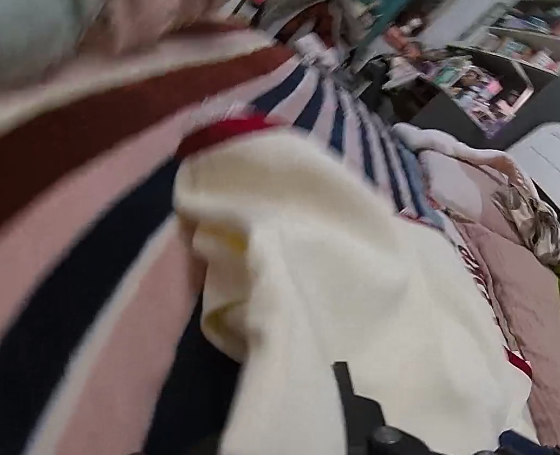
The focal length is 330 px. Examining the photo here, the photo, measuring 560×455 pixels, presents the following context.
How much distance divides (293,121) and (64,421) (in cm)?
49.1

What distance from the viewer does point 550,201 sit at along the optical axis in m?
0.893

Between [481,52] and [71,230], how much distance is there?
2470mm

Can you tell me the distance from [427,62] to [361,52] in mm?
521

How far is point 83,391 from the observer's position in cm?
9.9

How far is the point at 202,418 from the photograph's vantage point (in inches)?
4.72

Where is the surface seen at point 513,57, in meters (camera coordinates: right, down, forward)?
(1.340, -1.118, 1.447)

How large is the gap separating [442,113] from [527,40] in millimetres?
1110

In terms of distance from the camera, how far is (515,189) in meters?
0.723

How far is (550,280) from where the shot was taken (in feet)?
1.903

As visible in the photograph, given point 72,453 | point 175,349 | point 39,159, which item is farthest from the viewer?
point 39,159

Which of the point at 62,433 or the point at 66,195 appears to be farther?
the point at 66,195

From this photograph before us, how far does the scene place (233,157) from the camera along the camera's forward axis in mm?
186

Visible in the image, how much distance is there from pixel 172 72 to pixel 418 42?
2.724 m

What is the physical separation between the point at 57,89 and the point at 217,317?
233 millimetres

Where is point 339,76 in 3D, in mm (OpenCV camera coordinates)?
(318, -879, 1753)

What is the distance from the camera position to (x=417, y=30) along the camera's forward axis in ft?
7.523

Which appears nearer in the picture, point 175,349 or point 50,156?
point 175,349

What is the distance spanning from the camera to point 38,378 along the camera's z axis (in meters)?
0.090

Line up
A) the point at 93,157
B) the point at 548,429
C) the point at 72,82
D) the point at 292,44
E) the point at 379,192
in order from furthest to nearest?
the point at 292,44 → the point at 379,192 → the point at 548,429 → the point at 72,82 → the point at 93,157

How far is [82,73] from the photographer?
0.248 metres

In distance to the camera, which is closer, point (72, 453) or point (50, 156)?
point (72, 453)

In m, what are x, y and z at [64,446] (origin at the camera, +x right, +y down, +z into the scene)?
(-0.079, 0.070, 0.079)
